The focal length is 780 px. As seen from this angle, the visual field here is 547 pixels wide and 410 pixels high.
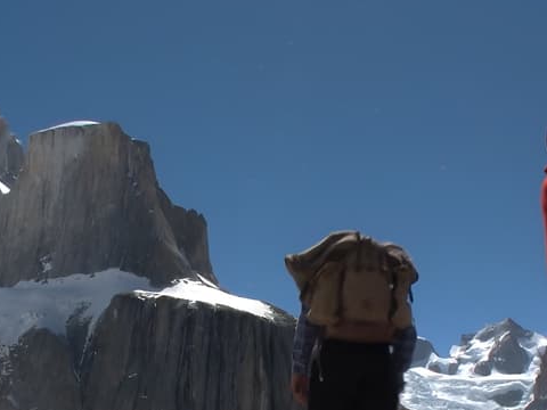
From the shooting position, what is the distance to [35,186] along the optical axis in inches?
2545

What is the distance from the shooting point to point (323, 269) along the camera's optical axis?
4399 millimetres

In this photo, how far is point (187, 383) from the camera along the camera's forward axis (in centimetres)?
5183

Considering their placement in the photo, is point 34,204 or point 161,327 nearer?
point 161,327

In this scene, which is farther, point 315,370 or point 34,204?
point 34,204

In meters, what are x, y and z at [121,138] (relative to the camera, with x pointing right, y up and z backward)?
(-12.75, 5.62, -67.10)

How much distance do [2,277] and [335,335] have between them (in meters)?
62.0

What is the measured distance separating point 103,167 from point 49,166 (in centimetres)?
416

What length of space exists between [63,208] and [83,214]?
161 centimetres

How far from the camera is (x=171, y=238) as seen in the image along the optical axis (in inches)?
2707

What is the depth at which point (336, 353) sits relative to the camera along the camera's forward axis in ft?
13.5

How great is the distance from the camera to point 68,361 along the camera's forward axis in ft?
172

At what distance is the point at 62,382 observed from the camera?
50948mm

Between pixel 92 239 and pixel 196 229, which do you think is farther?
pixel 196 229

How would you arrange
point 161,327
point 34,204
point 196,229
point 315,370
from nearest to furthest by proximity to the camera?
point 315,370
point 161,327
point 34,204
point 196,229

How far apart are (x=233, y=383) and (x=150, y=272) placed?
13817mm

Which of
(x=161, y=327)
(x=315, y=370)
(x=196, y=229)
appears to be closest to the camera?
(x=315, y=370)

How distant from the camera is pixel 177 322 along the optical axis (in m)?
54.7

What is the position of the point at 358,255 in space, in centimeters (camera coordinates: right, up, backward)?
(48, -29, -441)

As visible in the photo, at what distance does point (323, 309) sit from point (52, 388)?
162ft

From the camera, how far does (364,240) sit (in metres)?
4.47

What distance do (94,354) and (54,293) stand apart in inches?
311

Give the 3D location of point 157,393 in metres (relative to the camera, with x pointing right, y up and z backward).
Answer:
(-7.31, -11.99, -50.49)
